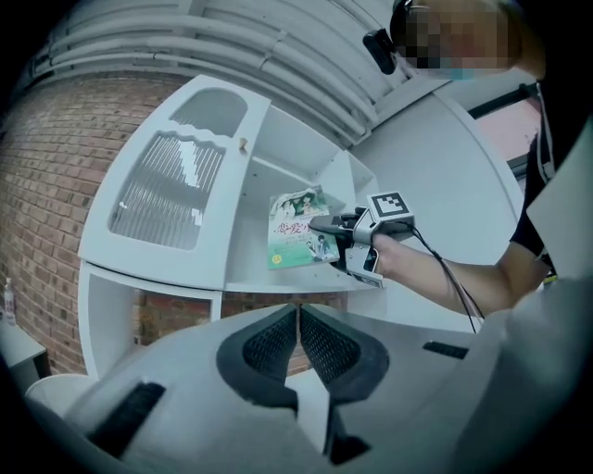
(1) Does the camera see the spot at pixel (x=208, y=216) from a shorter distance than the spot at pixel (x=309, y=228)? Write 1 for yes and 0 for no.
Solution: 1
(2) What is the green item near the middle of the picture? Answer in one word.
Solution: Book
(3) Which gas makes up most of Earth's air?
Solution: Nitrogen
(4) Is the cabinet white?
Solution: Yes, the cabinet is white.
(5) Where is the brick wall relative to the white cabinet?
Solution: The brick wall is behind and to the left of the white cabinet.
